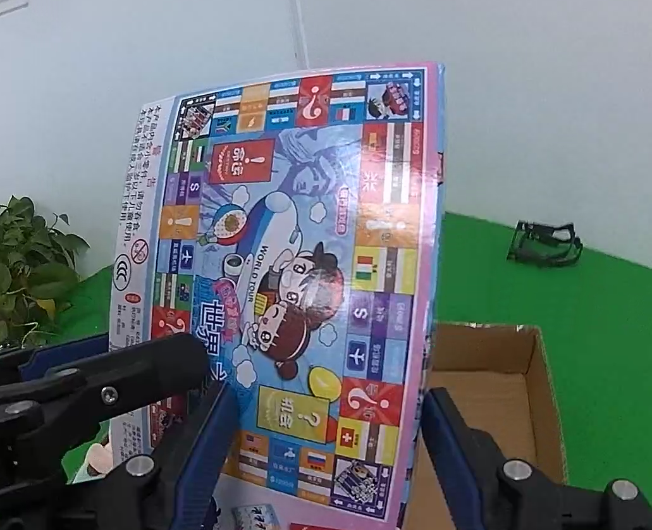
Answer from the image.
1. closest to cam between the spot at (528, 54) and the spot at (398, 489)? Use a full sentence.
In the depth comparison of the spot at (528, 54) and the spot at (398, 489), the closer one is the spot at (398, 489).
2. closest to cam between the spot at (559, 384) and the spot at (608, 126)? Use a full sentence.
In the depth comparison of the spot at (559, 384) and the spot at (608, 126), the closer one is the spot at (559, 384).
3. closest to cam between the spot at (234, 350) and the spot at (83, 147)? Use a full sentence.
In the depth comparison of the spot at (234, 350) and the spot at (83, 147), the closer one is the spot at (234, 350).
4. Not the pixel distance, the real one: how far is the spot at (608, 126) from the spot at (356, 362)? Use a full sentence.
In the real scene, the spot at (608, 126) and the spot at (356, 362) are separated by 79.3 centimetres, point to point.
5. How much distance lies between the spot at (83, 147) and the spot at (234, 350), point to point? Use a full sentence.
The actual distance between the spot at (83, 147) and the spot at (234, 350) is close to 99.1 centimetres.
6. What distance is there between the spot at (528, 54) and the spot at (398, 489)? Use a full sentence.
The spot at (528, 54) and the spot at (398, 489) are 87.2 centimetres apart.
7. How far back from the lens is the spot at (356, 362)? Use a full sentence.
The scene depth at the spot at (356, 362) is 10.0 centimetres.
